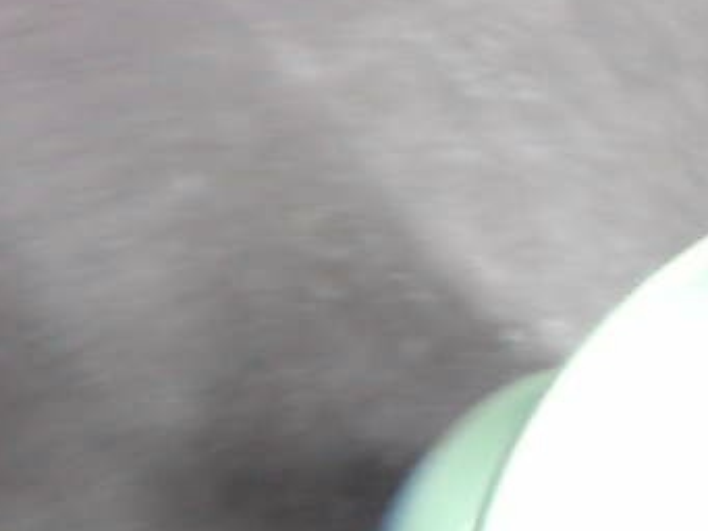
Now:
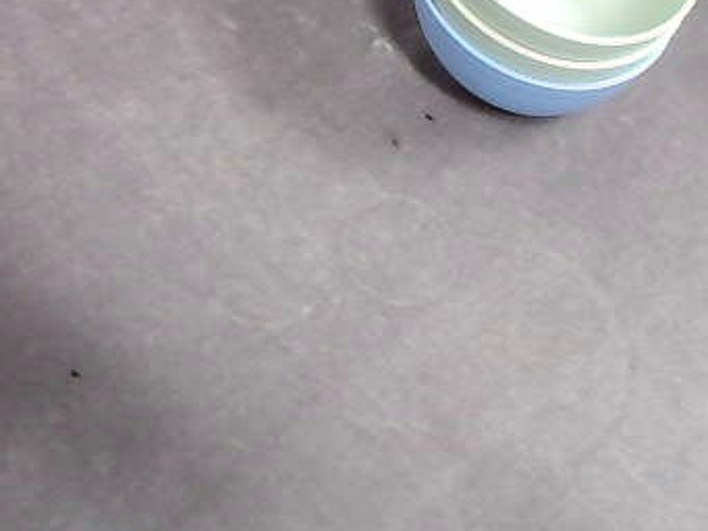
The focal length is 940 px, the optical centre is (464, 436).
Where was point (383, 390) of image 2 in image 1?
out of view
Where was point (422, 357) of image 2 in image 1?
out of view
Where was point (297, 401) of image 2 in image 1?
out of view
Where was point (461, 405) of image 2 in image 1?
out of view
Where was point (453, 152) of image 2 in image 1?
hidden
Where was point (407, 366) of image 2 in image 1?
out of view
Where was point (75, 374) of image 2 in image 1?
out of view
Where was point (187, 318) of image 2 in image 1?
out of view
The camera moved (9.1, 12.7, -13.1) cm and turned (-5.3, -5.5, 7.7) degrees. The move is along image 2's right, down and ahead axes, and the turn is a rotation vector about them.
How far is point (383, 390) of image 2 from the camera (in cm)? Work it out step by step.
In image 1: out of view, so can't triangulate
Depth by eye ≈ 43.6 cm
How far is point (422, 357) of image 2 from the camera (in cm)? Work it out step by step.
In image 1: out of view, so can't triangulate
Depth by eye ≈ 44.5 cm
